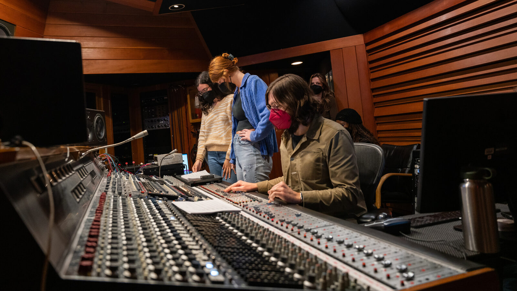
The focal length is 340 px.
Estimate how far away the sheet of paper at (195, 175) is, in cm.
240.6
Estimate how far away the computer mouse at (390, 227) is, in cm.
108.5
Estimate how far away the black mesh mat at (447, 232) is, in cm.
106.3
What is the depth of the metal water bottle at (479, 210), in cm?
94.0
